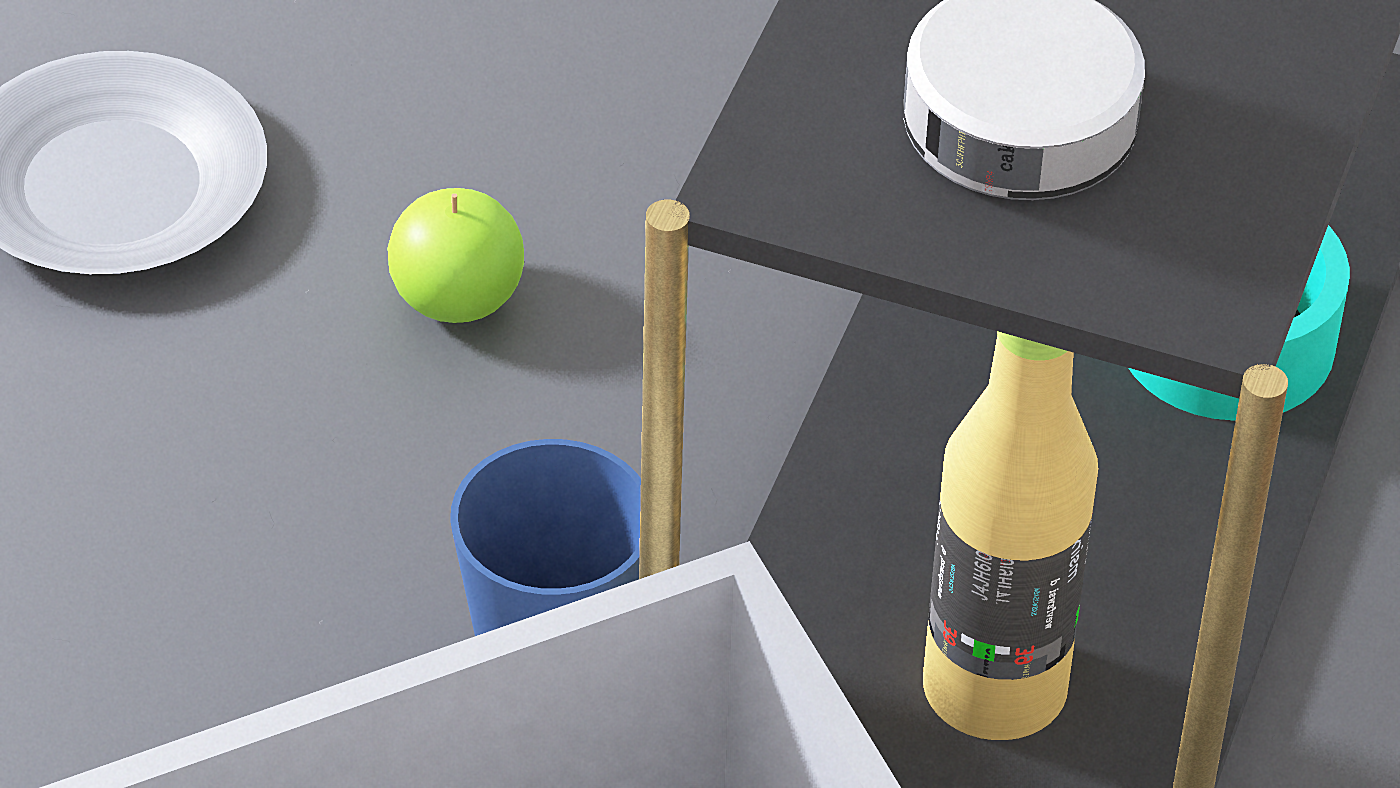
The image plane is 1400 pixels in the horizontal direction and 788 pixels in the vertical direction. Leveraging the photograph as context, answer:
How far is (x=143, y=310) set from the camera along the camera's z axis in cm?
195.8

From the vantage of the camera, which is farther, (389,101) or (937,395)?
(389,101)

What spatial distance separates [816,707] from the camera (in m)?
1.604

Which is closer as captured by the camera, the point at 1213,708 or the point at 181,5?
the point at 1213,708

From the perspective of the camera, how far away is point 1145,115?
160.0cm

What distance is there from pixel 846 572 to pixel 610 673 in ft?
0.721

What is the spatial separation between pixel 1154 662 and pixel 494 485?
11.21 inches

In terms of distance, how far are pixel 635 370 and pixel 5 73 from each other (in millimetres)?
347

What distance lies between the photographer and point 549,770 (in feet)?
5.519

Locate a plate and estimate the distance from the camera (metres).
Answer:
(123, 161), 2.014 metres

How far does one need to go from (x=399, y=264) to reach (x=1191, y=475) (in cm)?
35.7

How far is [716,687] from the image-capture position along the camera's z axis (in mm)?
1692

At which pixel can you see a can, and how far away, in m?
(1023,94), 1.556 m

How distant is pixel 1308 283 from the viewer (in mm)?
1938

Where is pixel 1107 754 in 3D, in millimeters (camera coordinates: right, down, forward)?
(166, 147, 1790)

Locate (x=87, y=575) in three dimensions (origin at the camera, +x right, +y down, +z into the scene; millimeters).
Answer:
(-258, 77, 1856)

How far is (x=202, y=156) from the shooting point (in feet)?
6.610

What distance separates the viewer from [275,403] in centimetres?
192.3

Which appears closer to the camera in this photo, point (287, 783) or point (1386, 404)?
point (287, 783)
